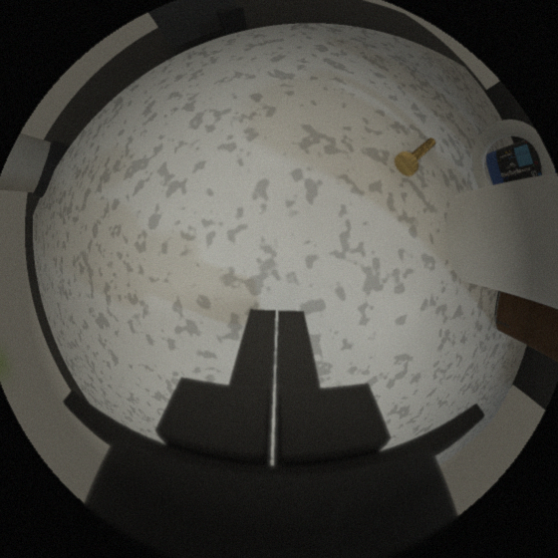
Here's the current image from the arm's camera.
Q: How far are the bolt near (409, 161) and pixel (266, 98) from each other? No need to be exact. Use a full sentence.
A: The distance of the bolt near (409, 161) from pixel (266, 98) is about 9 centimeters.
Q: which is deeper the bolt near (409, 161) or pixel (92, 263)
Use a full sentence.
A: Of the bolt near (409, 161) and pixel (92, 263), the camera is farther from pixel (92, 263).
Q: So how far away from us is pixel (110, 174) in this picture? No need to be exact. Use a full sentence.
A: The camera is separated from pixel (110, 174) by 8 centimeters.
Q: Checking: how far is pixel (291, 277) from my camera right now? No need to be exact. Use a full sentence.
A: The depth of pixel (291, 277) is 9 centimeters.
